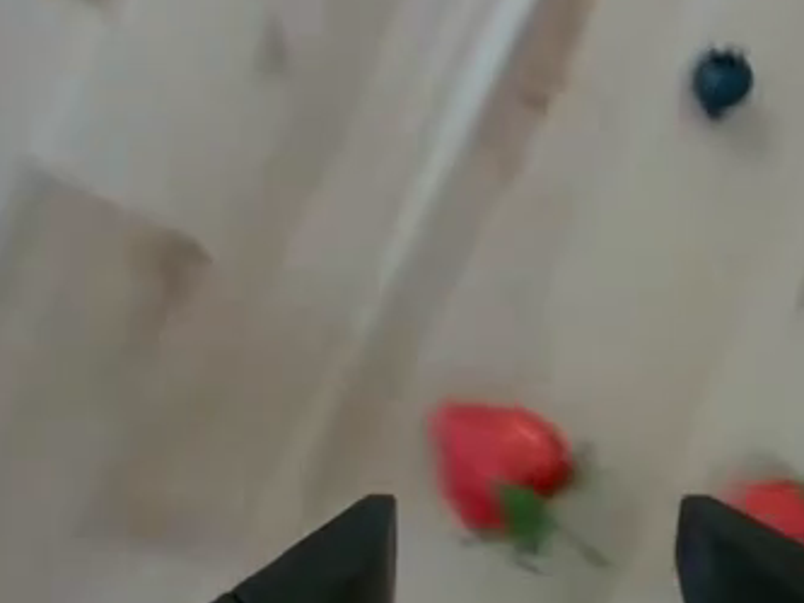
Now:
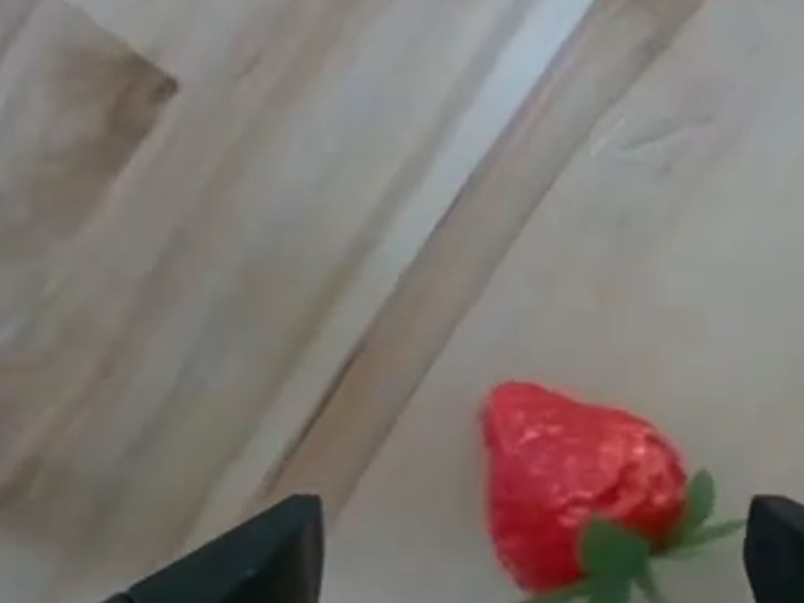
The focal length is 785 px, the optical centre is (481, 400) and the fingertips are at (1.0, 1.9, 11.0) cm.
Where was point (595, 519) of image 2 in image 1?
[502, 477]
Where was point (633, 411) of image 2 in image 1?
[526, 405]
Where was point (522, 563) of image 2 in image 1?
[466, 514]
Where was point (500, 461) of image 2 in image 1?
[444, 452]
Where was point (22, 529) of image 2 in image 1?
[141, 531]
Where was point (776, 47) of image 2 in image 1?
[591, 151]
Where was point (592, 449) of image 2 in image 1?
[496, 434]
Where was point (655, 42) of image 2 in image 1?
[508, 164]
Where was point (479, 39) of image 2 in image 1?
[392, 186]
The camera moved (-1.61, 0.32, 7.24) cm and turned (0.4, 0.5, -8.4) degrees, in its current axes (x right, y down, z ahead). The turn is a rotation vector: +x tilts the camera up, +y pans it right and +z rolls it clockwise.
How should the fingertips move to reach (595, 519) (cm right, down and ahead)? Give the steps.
Same point in image 1: (502, 477)
Lens distortion: small
Corrected for the turn = (502, 477) rotated by (-0.4, -0.5, 8.4) degrees = (483, 484)
Shift in x = 483 - 595 = -112 px
Pixels from centre = 483 - 481 = 2 px
Depth = (focal length · move right - pixels from centre · move ahead) / shift = (785 · (-1.61) - 2 · 7.24) / (-112) = (-1263.85 - 14.48) / (-112) = -1278.33 / (-112) = 11.4 cm
Right of the camera = (x - centre x) · depth / focal length = (595 - 481) · 11.4 / 785 = 1.7 cm
Down from the camera = (y - centre y) · depth / focal length = (519 - 400) · 11.4 / 785 = 1.7 cm
From the fingertips = (right, down, depth) - fingertips = (1.7, 1.7, 11.4) - (1.0, 1.9, 11.0) = (0.7, -0.2, 0.4) cm
Between the fingers? yes
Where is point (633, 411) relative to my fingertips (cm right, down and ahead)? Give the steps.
Same point in image 1: (526, 405)
Lens distortion: small
Corrected for the turn = (526, 405) rotated by (-0.4, -0.5, 8.4) degrees = (518, 416)
Shift in x = 518 - 633 = -115 px
Pixels from centre = 518 - 481 = 37 px
Depth = (focal length · move right - pixels from centre · move ahead) / shift = (785 · (-1.61) - 37 · 7.24) / (-115) = (-1263.85 - 267.88) / (-115) = -1531.73 / (-115) = 13.3 cm
Right of the camera = (x - centre x) · depth / focal length = (633 - 481) · 13.3 / 785 = 2.6 cm
Down from the camera = (y - centre y) · depth / focal length = (411 - 400) · 13.3 / 785 = 0.2 cm
From the fingertips = (right, down, depth) - fingertips = (2.6, 0.2, 13.3) - (1.0, 1.9, 11.0) = (1.6, -1.7, 2.3) cm
Between the fingers? no
